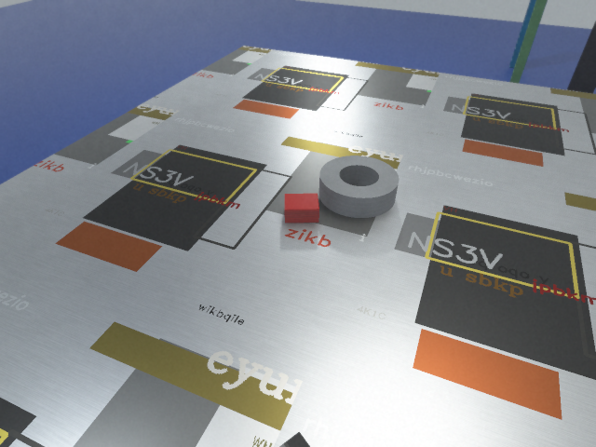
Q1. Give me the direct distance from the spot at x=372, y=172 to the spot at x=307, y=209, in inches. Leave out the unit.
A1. 2.9

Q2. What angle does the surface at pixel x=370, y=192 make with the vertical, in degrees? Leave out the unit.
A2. 90

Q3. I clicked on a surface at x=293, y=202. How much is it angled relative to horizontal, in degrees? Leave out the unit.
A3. 0

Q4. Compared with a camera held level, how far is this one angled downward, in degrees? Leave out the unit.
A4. 39

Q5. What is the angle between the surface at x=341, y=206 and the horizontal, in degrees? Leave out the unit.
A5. 90

